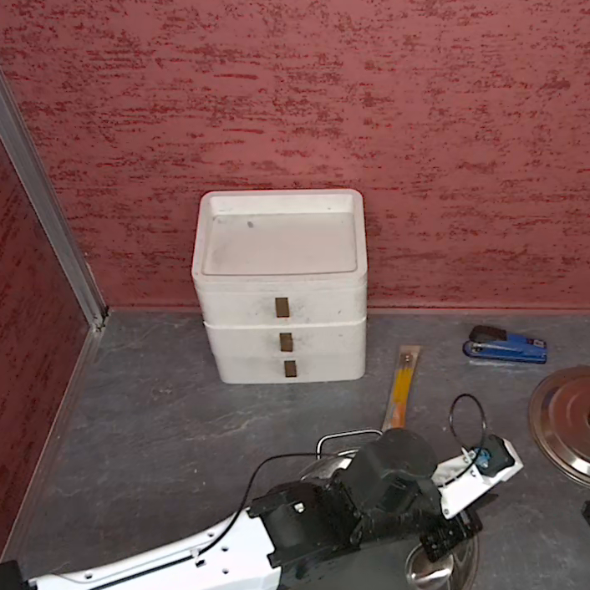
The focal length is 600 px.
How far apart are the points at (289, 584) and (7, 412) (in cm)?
67.5
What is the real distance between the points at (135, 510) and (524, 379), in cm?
71.5
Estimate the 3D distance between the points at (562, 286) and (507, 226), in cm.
20.2
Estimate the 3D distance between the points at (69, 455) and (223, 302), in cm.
37.7
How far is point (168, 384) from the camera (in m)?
1.11
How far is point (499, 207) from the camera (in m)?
1.07
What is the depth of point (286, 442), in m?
1.04
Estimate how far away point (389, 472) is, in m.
0.50
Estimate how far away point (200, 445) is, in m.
1.03
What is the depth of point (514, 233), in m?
1.12
